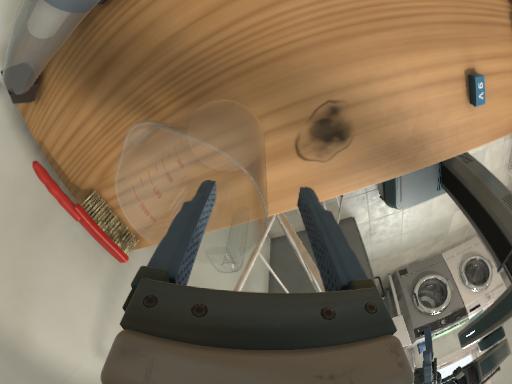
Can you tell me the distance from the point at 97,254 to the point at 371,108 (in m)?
0.61

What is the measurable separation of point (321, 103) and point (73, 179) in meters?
0.48

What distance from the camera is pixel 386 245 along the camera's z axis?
1.64 m

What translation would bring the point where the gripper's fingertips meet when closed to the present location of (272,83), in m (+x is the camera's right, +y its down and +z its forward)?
(0.017, -0.123, 0.049)

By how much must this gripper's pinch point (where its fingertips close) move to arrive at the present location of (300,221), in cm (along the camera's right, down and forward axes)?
(32.7, 21.7, 136.1)

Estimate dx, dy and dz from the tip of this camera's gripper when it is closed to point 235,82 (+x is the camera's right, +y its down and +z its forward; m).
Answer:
(-0.025, -0.126, 0.051)

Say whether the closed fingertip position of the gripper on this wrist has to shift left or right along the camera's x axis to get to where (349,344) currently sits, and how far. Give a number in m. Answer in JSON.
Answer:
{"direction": "right", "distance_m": 0.024}

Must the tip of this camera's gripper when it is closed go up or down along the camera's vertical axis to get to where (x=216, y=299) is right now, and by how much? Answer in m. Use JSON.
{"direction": "down", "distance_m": 0.030}

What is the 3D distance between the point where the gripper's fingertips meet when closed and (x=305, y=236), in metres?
1.44

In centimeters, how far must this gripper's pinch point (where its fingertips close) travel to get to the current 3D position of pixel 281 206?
15.8

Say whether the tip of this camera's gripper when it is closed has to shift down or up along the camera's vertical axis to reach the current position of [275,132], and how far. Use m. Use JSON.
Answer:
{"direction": "up", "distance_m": 0.074}

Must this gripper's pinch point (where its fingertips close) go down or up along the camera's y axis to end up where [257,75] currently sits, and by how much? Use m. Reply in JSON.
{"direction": "up", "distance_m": 0.131}

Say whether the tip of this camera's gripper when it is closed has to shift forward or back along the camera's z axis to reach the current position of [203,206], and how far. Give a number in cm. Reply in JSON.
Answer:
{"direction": "back", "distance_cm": 4.3}

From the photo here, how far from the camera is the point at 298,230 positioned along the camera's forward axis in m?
1.59

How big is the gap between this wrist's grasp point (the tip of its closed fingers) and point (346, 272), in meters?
0.10

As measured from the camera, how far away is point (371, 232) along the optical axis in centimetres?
155.0

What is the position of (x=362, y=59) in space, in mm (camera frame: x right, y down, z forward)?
(120, -150, 186)

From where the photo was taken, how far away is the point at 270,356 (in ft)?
0.13

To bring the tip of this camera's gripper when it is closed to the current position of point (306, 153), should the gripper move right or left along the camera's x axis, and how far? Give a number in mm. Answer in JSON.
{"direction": "right", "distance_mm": 64}

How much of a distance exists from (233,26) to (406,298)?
2.41m
